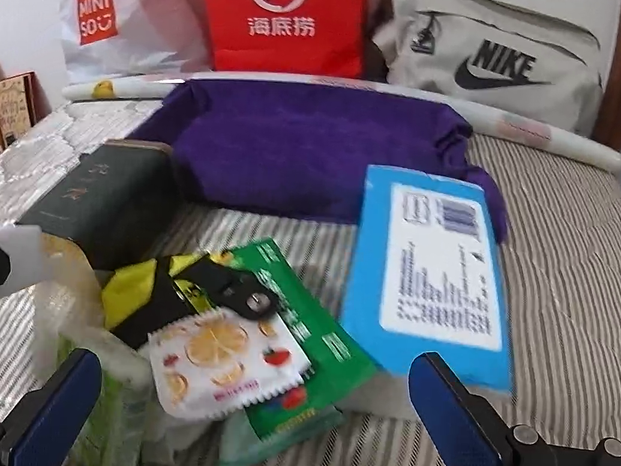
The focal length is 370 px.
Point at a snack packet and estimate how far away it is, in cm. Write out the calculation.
Location: (230, 361)
Edge pixels: (155, 386), (292, 334)
Apparent span = sqrt((292 - 155)**2 + (386 - 334)**2) = 147 px
True span ~ 6.5 cm
Depth = focal length * true span / apparent span = 370 * 6.5 / 147 = 16.4 cm
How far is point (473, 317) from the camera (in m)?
0.156
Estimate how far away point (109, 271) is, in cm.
24.0
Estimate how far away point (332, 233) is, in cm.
28.9
